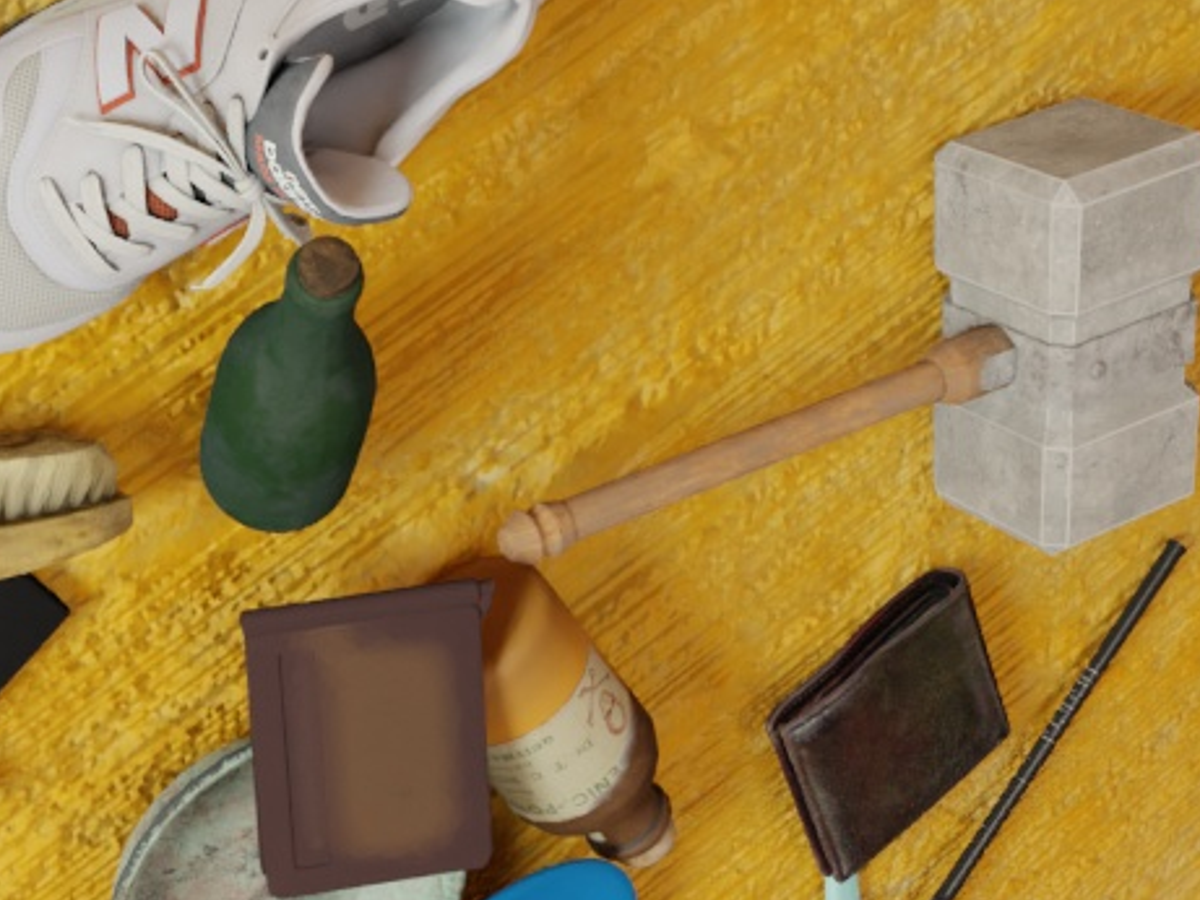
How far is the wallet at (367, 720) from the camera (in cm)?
87.2
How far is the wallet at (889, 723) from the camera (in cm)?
107.1
